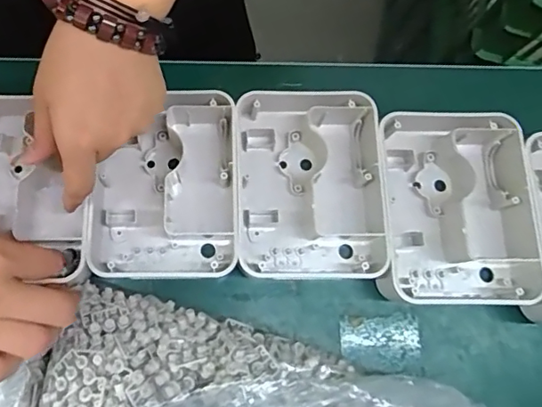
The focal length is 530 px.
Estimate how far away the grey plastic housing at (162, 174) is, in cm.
37.2
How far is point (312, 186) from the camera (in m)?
0.351
